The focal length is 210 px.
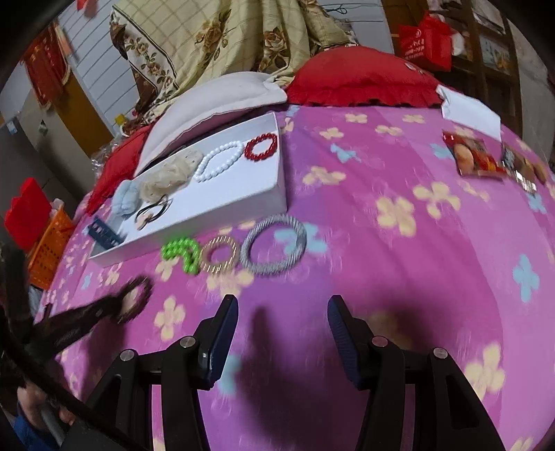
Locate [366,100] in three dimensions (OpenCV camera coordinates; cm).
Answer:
(14.9, -25.2, 28.4)

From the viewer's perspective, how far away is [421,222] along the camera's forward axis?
142 mm

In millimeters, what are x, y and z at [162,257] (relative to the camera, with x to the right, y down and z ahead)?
(-133, 12, 218)

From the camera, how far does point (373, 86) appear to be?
276 mm

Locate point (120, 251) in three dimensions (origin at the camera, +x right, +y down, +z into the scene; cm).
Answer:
(-21.5, 0.7, 23.1)

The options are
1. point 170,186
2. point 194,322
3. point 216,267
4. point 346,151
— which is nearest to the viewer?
point 194,322

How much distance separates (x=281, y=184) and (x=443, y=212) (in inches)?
5.77

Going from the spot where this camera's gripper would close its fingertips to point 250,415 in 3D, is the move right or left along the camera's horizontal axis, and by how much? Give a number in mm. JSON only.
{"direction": "left", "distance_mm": 19}

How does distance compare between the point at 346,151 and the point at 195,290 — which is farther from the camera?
the point at 346,151

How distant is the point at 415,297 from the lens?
4.49 inches

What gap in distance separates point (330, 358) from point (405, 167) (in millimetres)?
189

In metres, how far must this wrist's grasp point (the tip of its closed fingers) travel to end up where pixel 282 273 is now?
0.034

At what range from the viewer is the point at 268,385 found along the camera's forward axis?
114 millimetres

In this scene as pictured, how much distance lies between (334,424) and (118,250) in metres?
0.302

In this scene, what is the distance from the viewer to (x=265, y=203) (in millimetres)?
183

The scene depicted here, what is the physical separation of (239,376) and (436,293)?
14.1cm

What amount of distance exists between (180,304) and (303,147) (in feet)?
0.744

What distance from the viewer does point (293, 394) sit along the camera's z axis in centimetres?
10.6

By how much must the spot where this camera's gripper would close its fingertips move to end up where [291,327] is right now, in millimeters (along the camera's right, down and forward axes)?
(6, 16, 4)

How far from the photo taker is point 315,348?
0.392 ft

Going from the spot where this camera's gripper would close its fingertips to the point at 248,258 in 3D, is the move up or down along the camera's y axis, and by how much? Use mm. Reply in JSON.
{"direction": "up", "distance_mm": 26}

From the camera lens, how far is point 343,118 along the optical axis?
0.279 meters

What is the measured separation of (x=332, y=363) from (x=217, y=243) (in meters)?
0.144

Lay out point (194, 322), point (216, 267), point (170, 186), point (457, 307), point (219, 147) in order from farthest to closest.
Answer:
point (219, 147), point (170, 186), point (216, 267), point (194, 322), point (457, 307)

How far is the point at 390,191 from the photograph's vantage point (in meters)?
0.169

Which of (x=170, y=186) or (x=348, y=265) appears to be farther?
(x=170, y=186)

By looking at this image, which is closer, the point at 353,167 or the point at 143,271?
the point at 353,167
